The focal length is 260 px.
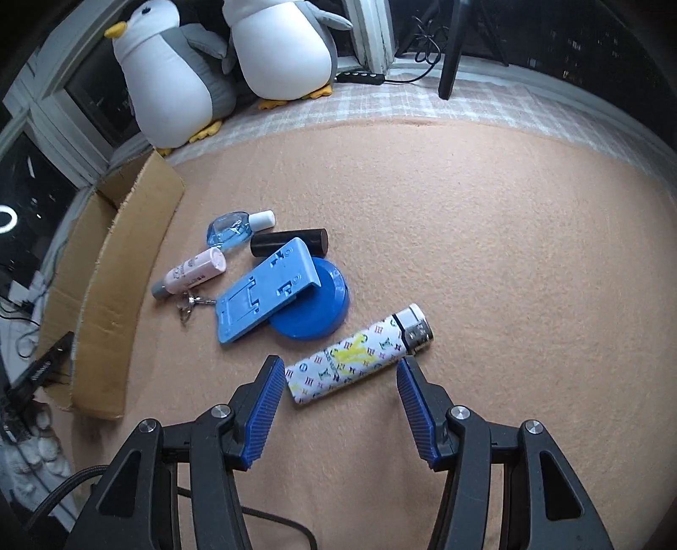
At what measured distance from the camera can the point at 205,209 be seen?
22.1 cm

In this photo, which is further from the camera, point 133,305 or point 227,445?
point 133,305

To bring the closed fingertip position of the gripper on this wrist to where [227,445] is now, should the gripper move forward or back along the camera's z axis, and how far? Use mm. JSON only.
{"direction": "back", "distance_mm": 65}

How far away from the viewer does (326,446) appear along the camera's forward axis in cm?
12.7

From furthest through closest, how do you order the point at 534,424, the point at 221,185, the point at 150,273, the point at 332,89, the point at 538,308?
1. the point at 332,89
2. the point at 221,185
3. the point at 150,273
4. the point at 538,308
5. the point at 534,424

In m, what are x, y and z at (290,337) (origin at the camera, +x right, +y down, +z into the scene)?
(-0.028, 0.024, 0.145)

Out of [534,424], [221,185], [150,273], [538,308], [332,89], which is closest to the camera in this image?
[534,424]

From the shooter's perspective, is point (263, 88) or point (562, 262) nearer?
point (562, 262)

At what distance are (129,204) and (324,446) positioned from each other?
243 mm

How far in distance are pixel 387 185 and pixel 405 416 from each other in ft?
0.523

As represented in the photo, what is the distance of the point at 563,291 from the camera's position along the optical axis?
12.8 centimetres

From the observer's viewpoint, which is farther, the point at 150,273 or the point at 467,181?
the point at 150,273

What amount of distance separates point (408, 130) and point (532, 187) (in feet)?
0.415

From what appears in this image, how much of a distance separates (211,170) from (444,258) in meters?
0.260

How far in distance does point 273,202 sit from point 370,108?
0.165 m

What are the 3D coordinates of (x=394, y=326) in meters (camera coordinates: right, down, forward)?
(0.029, 0.017, 0.135)

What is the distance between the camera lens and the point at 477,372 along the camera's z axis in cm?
12.6

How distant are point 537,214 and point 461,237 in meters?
0.074

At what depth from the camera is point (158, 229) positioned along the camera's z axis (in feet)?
0.686

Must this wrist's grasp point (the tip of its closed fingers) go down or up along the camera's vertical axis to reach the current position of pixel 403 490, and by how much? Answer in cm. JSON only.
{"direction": "down", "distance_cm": 6.9}

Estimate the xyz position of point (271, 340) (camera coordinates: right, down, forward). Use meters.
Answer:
(-0.042, 0.029, 0.157)

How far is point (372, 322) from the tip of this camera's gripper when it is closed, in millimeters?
33

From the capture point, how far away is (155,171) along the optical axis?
191mm

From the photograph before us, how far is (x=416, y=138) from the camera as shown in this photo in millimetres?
202

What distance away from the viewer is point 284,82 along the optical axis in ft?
0.786

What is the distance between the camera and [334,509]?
0.364ft

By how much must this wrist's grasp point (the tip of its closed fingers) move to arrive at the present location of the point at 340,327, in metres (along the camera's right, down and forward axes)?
(0.000, -0.017, 0.022)
